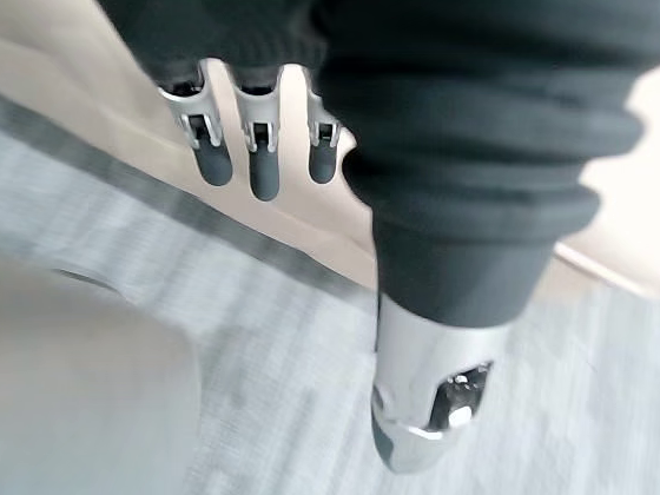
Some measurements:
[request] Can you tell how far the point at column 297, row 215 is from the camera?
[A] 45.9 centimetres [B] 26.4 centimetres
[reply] A
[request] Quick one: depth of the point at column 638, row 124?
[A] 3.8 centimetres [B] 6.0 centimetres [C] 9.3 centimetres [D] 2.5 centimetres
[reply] C
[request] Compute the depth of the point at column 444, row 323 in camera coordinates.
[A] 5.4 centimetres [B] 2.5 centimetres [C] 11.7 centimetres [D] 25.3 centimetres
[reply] C
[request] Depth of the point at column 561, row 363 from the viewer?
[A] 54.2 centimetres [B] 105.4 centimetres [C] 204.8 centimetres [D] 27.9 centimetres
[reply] B
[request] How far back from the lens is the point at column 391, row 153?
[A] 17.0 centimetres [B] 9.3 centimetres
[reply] B
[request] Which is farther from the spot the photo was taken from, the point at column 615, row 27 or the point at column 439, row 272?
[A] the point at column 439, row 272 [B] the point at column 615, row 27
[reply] A
